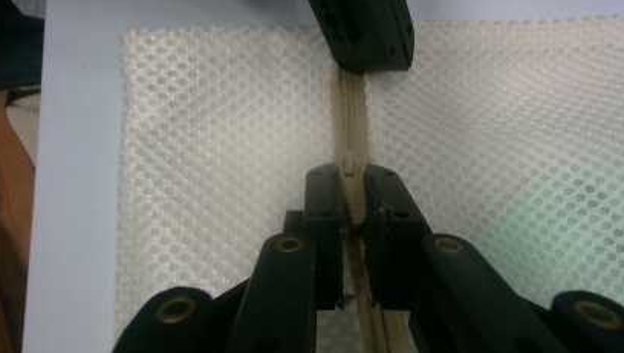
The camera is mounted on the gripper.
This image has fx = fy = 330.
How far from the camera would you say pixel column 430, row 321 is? 6.6 centimetres
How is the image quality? The image is somewhat dim, soft and grainy, but the main objects are still clear.
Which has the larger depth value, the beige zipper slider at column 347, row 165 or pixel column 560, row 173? Pixel column 560, row 173
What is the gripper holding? It appears to be gripping the pull of a beige zipper on white mesh fabric.
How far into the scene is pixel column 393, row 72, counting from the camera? 12.9 centimetres
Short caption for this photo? Robot gripper at a mesh bag's zipper
